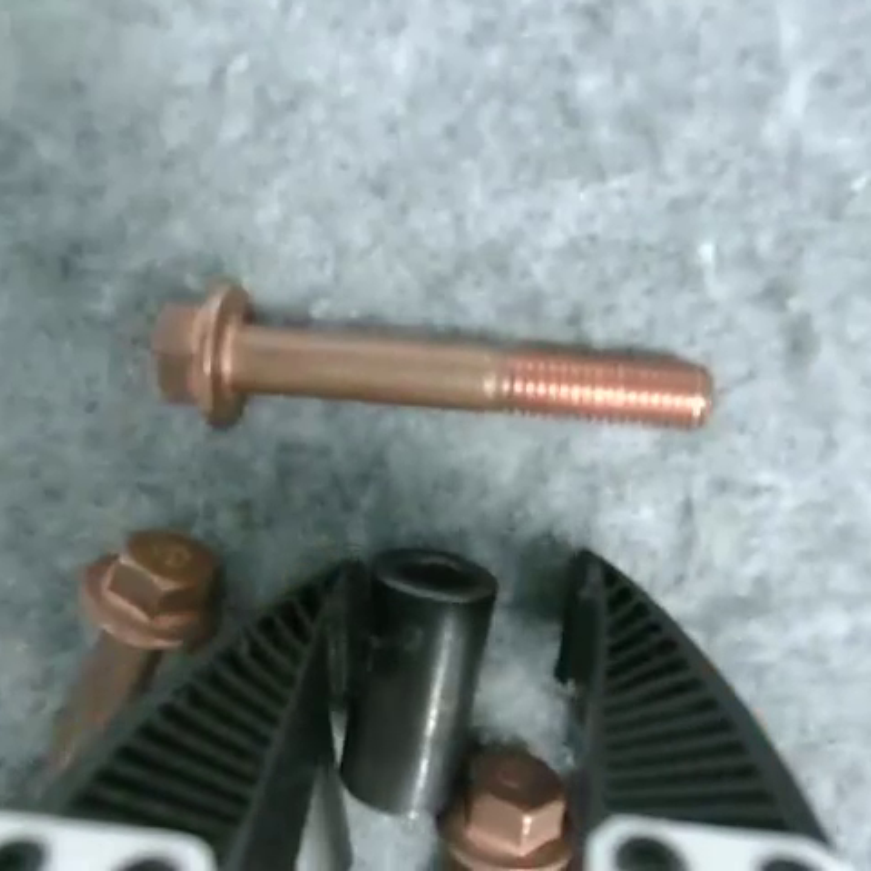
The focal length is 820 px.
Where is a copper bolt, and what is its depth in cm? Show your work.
Location: (216, 358)
Opposite edges: (155, 353), (630, 355)
Size in the image = √((630 - 155)² + (355 - 353)²) = 475 px
Real size ≈ 6.3 cm
Depth = focal length · real size / size in the image = 820 · 6.3 / 475 = 10.9 cm
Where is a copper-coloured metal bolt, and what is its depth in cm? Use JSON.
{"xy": [507, 824], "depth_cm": 11.2}
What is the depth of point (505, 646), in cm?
12.2
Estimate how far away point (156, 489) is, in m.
0.126
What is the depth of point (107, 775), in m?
0.082
